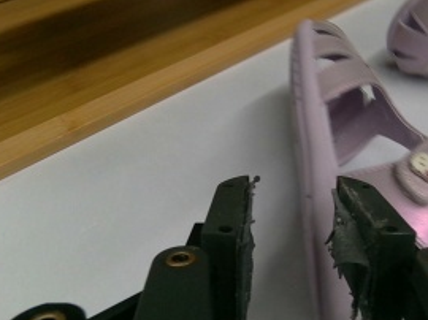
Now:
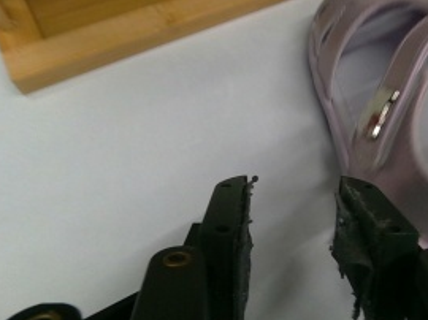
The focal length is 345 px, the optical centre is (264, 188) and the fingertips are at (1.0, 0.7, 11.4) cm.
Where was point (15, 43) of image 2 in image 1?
out of view
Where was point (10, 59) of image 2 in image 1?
out of view
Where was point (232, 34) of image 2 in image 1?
[126, 129]
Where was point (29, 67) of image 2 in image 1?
out of view
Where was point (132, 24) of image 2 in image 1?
[39, 134]
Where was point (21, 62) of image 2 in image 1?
out of view
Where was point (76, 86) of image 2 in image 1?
out of view
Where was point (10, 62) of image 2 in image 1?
out of view
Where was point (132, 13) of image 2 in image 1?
[41, 125]
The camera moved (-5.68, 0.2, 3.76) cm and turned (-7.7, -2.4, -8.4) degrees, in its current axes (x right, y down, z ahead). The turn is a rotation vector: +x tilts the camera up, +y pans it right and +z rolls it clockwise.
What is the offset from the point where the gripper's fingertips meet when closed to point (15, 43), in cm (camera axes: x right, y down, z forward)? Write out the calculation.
Same point in image 1: out of view, so can't triangulate
Estimated depth ≈ 16.8 cm
Right of the camera ≈ -12.3 cm
Down from the camera ≈ -7.2 cm
Offset = (right, down, depth) - fingertips = (-12.3, -7.2, 16.8) - (1.0, 0.7, 11.4) = (-13.3, -7.9, 5.4) cm
Between the fingers? no
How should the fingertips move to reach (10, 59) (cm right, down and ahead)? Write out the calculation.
Same point in image 1: out of view, so can't triangulate
Estimated depth ≈ 16.4 cm
Right of the camera = (x - centre x) * depth / focal length = (10 - 264) * 16.4 / 345 = -12.1 cm
Down from the camera = (y - centre y) * depth / focal length = (59 - 188) * 16.4 / 345 = -6.1 cm
Offset = (right, down, depth) - fingertips = (-12.1, -6.1, 16.4) - (1.0, 0.7, 11.4) = (-13.1, -6.8, 5.0) cm
Between the fingers? no
